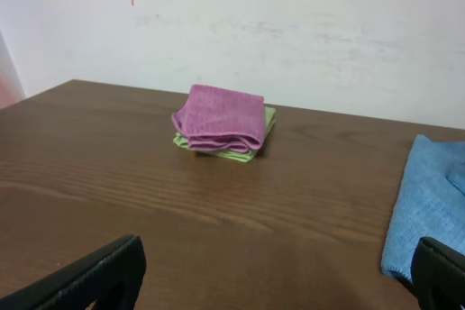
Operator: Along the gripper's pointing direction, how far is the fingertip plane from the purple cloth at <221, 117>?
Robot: About 13.1 in, forward only.
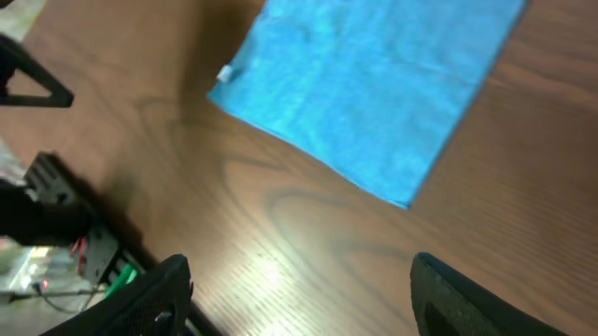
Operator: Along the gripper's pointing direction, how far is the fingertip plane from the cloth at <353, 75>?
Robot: About 11.8 in, forward only.
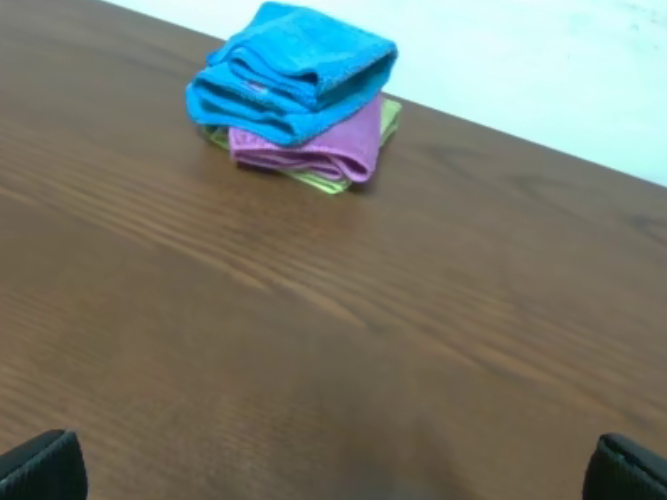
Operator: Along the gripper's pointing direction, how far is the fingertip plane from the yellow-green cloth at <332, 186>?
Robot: About 13.6 in, forward only.
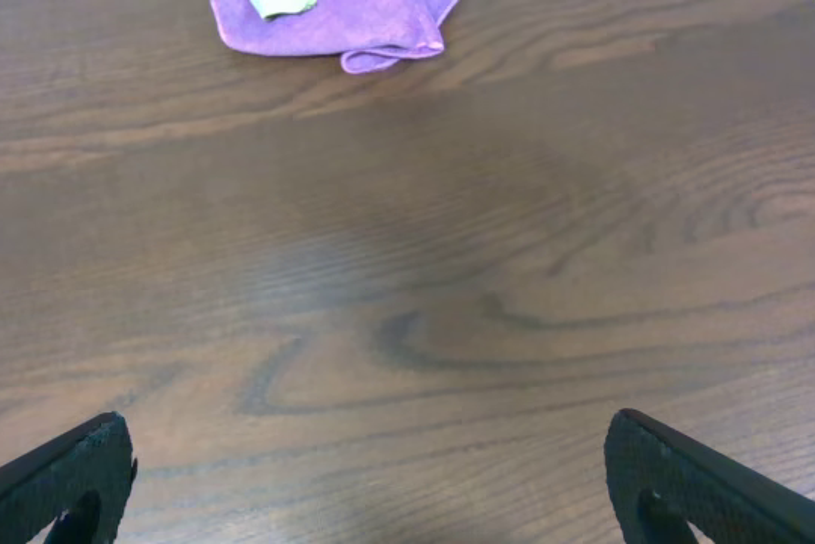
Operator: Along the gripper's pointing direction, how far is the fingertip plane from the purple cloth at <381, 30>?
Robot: About 13.9 in, forward only.
